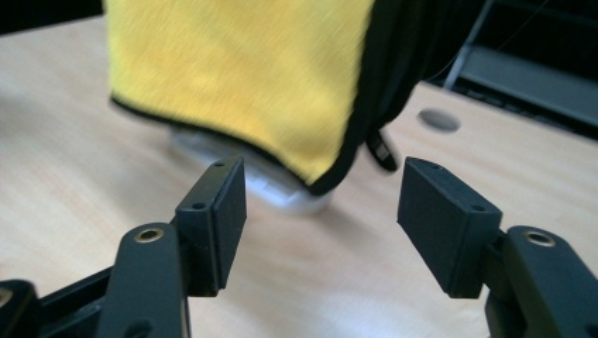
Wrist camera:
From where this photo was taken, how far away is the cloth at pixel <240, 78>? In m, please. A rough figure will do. Maybe 0.19 m.
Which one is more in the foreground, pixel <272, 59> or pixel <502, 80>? Pixel <272, 59>.
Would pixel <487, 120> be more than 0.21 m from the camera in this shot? Yep.
